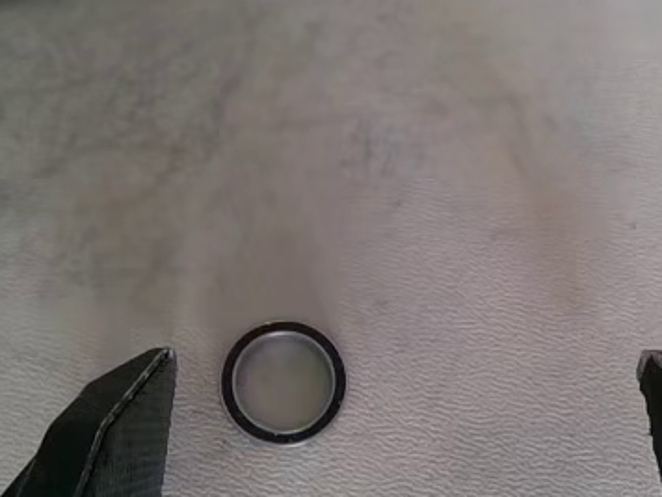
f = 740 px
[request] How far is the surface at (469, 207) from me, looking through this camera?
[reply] 13.3cm
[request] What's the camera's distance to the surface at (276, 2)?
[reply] 14.7cm
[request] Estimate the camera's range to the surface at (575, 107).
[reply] 14.4cm
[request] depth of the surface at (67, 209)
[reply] 12.5cm
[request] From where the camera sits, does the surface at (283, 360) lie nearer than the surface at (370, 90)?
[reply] yes
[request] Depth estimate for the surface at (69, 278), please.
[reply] 12.0cm
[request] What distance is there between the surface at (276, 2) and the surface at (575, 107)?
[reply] 6.3cm
